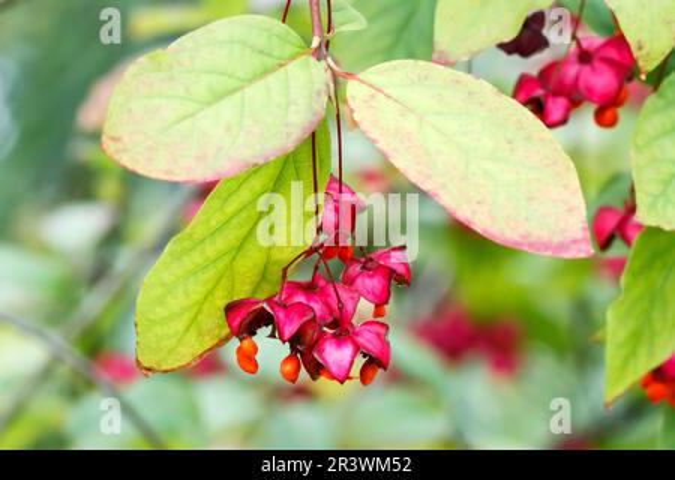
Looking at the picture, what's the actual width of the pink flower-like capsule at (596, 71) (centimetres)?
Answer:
Best guess: 2 centimetres.
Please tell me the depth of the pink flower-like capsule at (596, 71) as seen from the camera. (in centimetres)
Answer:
Around 39 centimetres.
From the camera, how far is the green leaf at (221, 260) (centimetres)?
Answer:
Around 36 centimetres.
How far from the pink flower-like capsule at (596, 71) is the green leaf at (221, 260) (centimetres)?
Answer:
Close to 9 centimetres.
